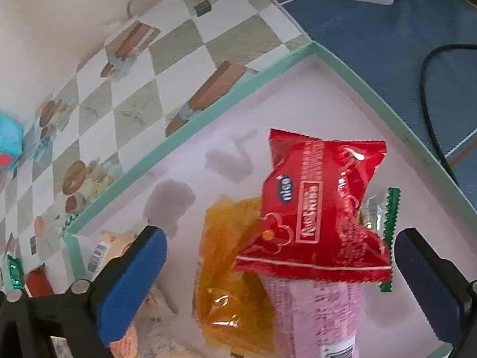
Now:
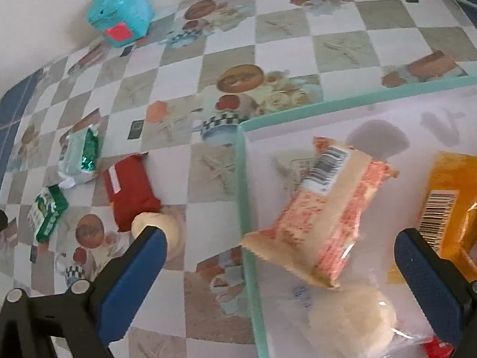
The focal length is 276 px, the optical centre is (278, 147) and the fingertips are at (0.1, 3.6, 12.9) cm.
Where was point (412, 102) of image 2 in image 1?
[193, 145]
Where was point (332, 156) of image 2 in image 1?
[97, 254]
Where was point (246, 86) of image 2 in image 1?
[78, 184]
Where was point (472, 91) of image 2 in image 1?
[263, 96]
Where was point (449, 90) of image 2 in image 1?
[229, 109]
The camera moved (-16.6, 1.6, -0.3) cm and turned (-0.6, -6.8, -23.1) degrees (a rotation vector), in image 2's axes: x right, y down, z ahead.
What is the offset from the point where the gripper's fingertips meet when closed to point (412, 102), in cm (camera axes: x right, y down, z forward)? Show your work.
Match in image 1: (193, 145)
Lens distortion: too large to triangulate
Depth by eye: about 23.2 cm
Right of the camera: about 12.5 cm
Down from the camera: about -4.2 cm
Offset = (right, down, depth) - fingertips = (12.5, -4.2, 23.2) - (0.1, 3.6, 12.9) = (12.4, -7.8, 10.3) cm
Would the fingertips close on that exact spot? no
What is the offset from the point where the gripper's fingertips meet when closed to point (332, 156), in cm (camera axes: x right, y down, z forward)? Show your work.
Match in image 1: (97, 254)
Lens distortion: too large to triangulate
Depth by eye: about 17.5 cm
Right of the camera = (x - centre x) * depth / focal length = (332 - 278) * 17.5 / 276 = 3.4 cm
Down from the camera = (y - centre y) * depth / focal length = (156 - 147) * 17.5 / 276 = 0.6 cm
Offset = (right, down, depth) - fingertips = (3.4, 0.6, 17.5) - (0.1, 3.6, 12.9) = (3.3, -3.0, 4.6) cm
Would the fingertips close on that exact spot? no
